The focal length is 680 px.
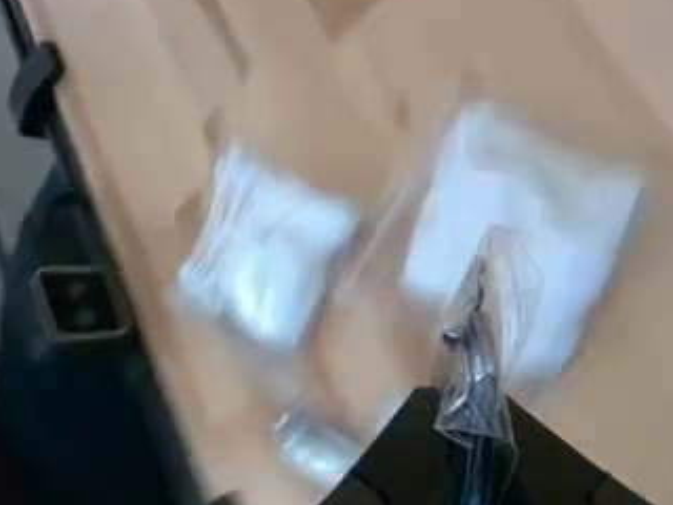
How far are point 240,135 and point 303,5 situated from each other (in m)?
0.069

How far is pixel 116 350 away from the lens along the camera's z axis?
38.3cm

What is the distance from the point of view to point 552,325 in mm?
221

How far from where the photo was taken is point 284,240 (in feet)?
0.964

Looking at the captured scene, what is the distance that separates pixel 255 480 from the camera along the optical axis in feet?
1.089

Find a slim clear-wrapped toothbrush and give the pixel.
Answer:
[465,413]

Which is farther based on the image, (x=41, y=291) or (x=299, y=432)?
(x=41, y=291)

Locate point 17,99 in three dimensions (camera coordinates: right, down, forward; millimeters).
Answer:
(-204, -97, 465)

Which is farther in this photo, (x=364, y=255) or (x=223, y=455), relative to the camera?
(x=223, y=455)

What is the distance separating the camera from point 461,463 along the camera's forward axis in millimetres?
87

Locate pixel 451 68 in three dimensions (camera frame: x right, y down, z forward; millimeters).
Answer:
(46, -73, 274)

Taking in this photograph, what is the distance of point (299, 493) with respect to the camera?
314mm

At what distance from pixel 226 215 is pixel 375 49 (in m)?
0.100

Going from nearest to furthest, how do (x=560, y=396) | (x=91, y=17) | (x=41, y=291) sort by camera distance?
1. (x=560, y=396)
2. (x=41, y=291)
3. (x=91, y=17)

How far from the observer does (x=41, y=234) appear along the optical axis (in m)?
0.401

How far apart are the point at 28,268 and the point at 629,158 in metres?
0.304

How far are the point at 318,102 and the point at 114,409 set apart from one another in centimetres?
21.6

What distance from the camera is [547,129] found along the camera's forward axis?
0.247 m
